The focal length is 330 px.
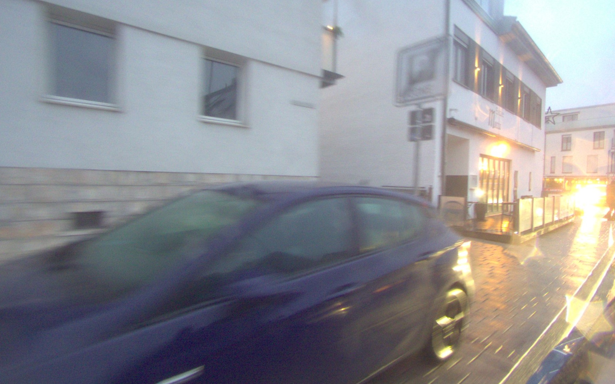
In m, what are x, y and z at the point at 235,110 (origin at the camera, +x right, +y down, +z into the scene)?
(-1.31, -1.42, 5.86)

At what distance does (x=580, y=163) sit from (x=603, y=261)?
2075 inches

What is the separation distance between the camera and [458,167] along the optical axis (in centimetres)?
1190

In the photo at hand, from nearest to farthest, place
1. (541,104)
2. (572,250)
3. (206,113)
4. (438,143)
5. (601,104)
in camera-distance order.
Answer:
(206,113) → (572,250) → (438,143) → (541,104) → (601,104)

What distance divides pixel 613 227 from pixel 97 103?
16186 mm

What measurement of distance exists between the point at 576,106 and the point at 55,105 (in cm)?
6307

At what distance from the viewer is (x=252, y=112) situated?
5.66m

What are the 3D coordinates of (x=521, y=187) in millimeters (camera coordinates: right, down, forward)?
(10588, -214, 16360)

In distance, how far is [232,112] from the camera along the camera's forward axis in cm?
554

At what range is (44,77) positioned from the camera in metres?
3.94

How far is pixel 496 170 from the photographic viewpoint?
45.1 feet

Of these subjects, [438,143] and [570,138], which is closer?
[438,143]

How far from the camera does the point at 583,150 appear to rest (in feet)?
155

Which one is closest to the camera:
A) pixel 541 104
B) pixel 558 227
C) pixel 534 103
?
pixel 558 227

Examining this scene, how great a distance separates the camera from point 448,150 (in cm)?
1018

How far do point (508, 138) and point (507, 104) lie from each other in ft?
4.94

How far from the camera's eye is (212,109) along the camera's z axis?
18.2 ft

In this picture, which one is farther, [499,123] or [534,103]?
[534,103]

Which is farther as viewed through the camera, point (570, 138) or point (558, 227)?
point (570, 138)

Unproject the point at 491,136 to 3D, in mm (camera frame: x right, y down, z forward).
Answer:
(7209, -2091, 12960)

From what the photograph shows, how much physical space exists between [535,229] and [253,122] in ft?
27.2

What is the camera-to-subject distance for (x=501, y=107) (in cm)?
1370

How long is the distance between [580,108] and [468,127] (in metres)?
51.7
